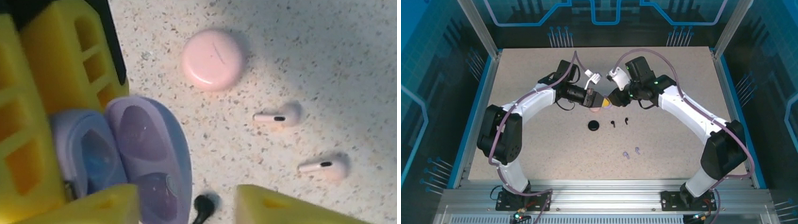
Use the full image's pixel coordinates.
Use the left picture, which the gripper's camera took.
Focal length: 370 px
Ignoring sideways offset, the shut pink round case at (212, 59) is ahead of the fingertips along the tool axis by 0.18 meters.
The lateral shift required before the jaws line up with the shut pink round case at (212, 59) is 0.02 meters to the right.
